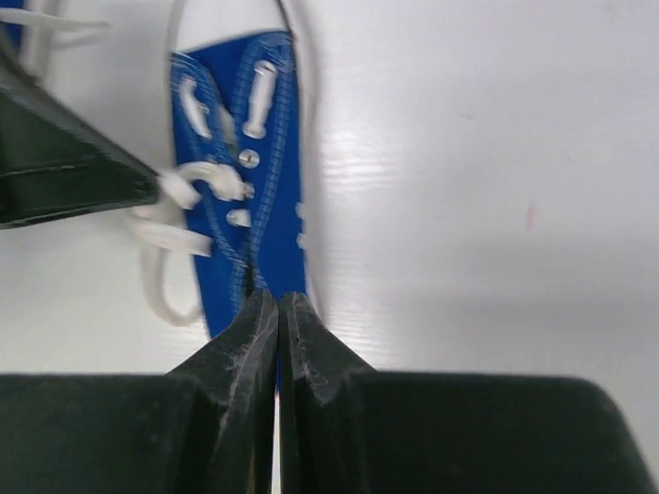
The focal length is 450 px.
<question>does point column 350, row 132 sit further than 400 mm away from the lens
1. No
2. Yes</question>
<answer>1</answer>
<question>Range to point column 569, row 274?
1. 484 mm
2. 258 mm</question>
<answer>2</answer>
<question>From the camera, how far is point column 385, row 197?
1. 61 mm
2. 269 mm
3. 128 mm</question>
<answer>2</answer>
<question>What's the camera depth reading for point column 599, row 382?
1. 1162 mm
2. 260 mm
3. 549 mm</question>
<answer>2</answer>
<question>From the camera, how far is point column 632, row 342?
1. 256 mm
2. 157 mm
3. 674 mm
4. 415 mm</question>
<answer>1</answer>
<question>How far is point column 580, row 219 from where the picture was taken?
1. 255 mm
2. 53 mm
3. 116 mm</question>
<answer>1</answer>
